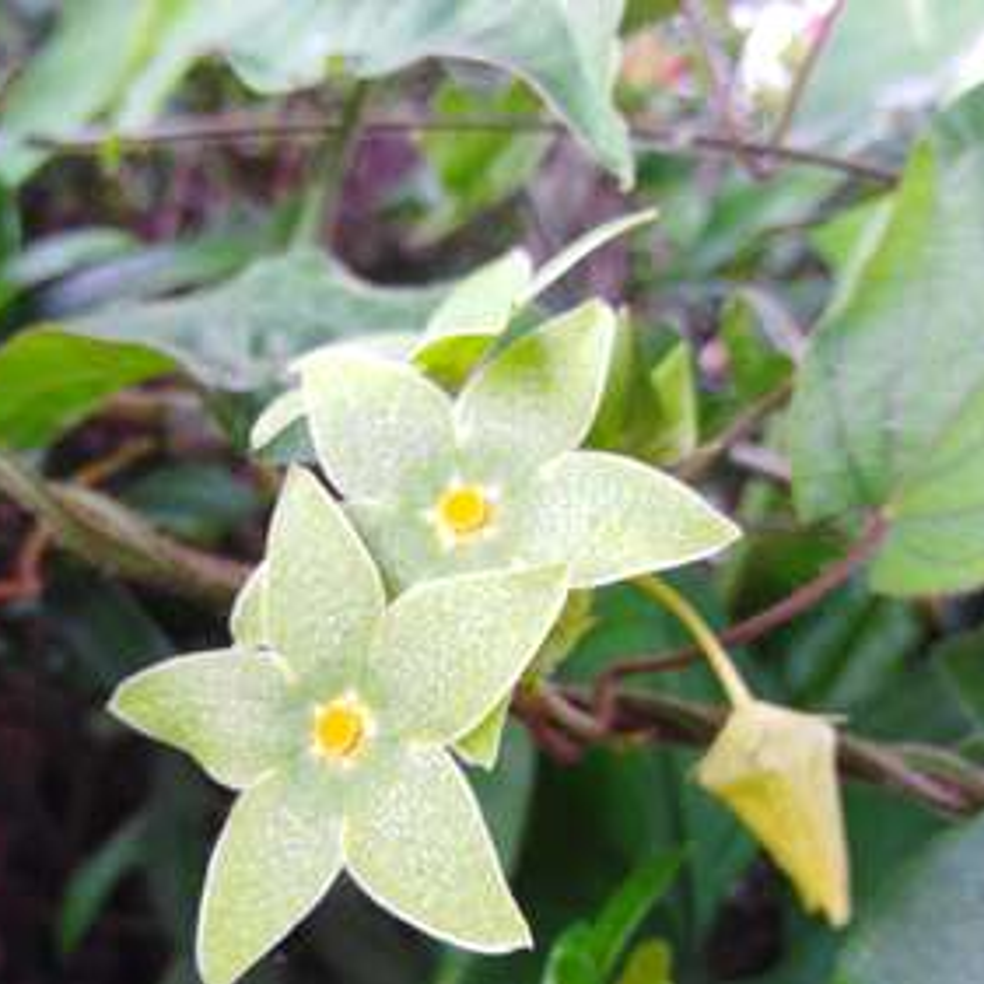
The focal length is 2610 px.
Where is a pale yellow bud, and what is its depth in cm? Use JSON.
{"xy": [786, 796], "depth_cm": 24.2}
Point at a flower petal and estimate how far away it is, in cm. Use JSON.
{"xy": [264, 877], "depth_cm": 23.1}
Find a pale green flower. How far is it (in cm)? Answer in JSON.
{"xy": [351, 737], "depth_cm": 23.2}
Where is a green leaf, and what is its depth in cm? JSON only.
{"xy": [183, 341], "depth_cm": 30.0}
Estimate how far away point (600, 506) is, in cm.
23.1
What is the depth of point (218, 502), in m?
0.360
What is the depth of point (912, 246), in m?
0.259
